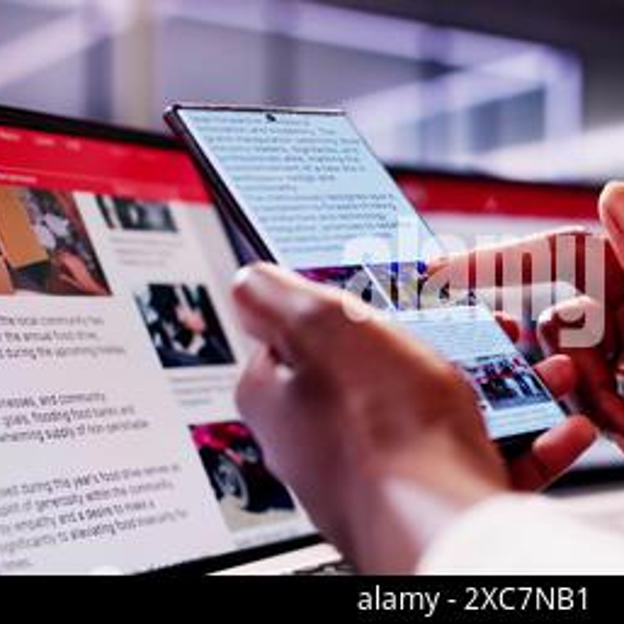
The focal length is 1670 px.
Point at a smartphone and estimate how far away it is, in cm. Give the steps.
Location: (355, 241)
Edge pixels: (176, 105), (559, 421)
Span in pixels = √((559 - 176)² + (421 - 105)²) = 497 px
Actual span ≈ 15.5 cm
Distance from the camera = focal length × actual span / span in pixels = 1670 × 15.5 / 497 = 52.1 cm
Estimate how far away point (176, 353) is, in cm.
57.5
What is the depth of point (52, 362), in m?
0.521
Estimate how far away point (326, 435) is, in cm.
42.5
